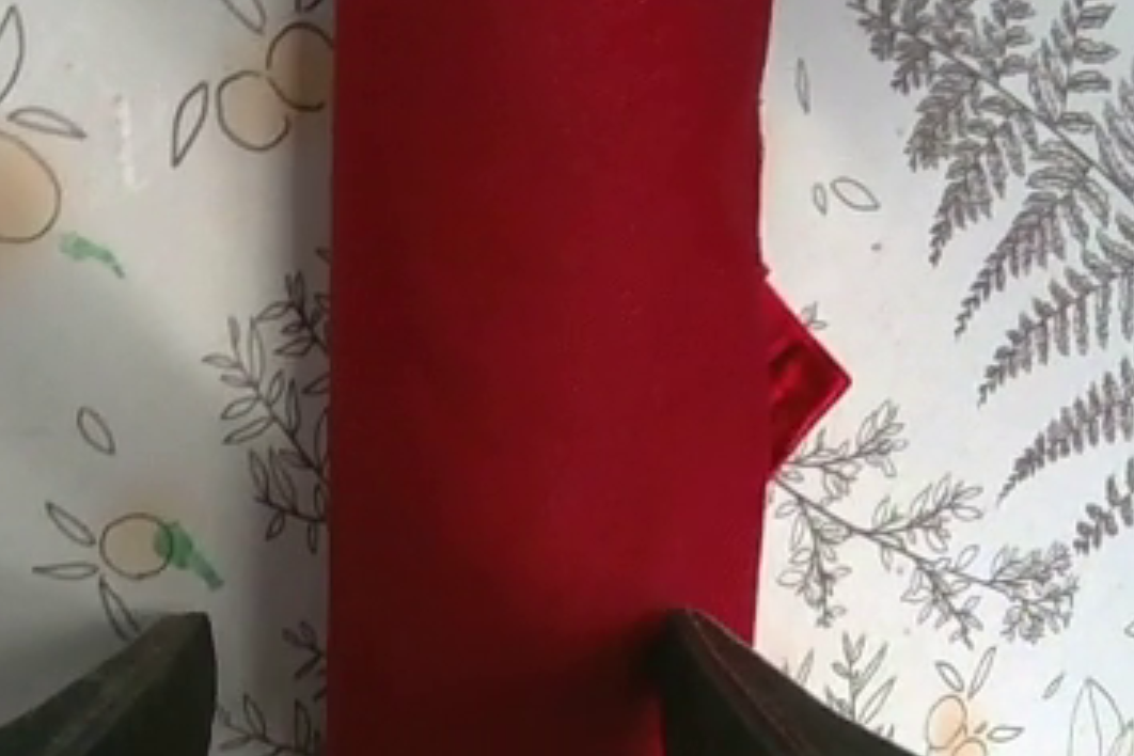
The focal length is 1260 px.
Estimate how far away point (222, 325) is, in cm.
14.7
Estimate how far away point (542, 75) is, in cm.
13.2
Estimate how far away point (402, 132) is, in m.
0.134
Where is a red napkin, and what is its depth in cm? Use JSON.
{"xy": [575, 369], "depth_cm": 13.7}
